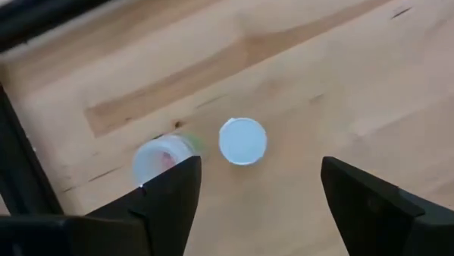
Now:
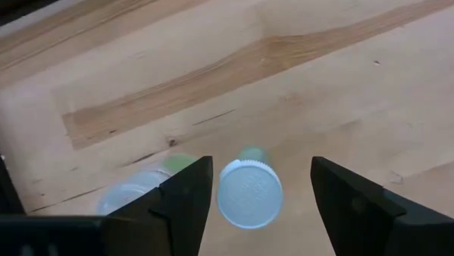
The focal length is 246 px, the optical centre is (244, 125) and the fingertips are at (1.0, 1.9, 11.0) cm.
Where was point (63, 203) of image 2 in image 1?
[88, 184]
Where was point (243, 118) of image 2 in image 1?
[233, 100]
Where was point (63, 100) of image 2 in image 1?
[84, 97]
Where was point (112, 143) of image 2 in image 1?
[128, 129]
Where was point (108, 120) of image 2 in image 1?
[124, 110]
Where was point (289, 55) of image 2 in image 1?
[264, 48]
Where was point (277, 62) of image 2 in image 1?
[256, 55]
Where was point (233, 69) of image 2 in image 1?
[222, 62]
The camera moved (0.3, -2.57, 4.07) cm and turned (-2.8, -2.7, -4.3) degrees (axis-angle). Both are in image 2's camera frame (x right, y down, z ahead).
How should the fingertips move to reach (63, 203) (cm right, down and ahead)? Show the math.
Same point in image 1: (88, 184)
Lens distortion: small
With the camera's turn undone = (88, 184) rotated by (2.8, 2.7, 4.3) degrees = (102, 159)
Disparity in y = 159 − 203 = -44 px
Pixels from centre = 159 − 125 = 34 px
Depth = (focal length × move down − pixels from centre × move ahead) ÷ disparity = (246 × (-2.57) − 34 × 4.07) ÷ (-44) = (-632.22 − 138.38) ÷ (-44) = -770.6 ÷ (-44) = 17.5 cm
Right of the camera = (x − centre x) × depth ÷ focal length = (63 − 244) × 17.5 ÷ 246 = -12.9 cm
Down from the camera = (y − centre y) × depth ÷ focal length = (203 − 125) × 17.5 ÷ 246 = 5.5 cm
Offset = (right, down, depth) − fingertips = (-12.9, 5.5, 17.5) − (1.0, 1.9, 11.0) = (-13.9, 3.6, 6.5) cm
Is that point where the fingertips would close? no
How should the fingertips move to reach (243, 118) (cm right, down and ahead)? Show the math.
Same point in image 1: (233, 100)
Lens distortion: small
With the camera's turn undone = (233, 100) rotated by (2.8, 2.7, 4.3) degrees = (247, 87)
Disparity in y = 87 − 118 = -31 px
Pixels from centre = 87 − 125 = -38 px
Depth = (focal length × move down − pixels from centre × move ahead) ÷ disparity = (246 × (-2.57) − (-38) × 4.07) ÷ (-31) = (-632.22 − (-154.66)) ÷ (-31) = -477.56 ÷ (-31) = 15.4 cm
Right of the camera = (x − centre x) × depth ÷ focal length = (243 − 244) × 15.4 ÷ 246 = -0.1 cm
Down from the camera = (y − centre y) × depth ÷ focal length = (118 − 125) × 15.4 ÷ 246 = -0.4 cm
Offset = (right, down, depth) − fingertips = (-0.1, -0.4, 15.4) − (1.0, 1.9, 11.0) = (-1.1, -2.3, 4.4) cm
Is that point where the fingertips would close? no
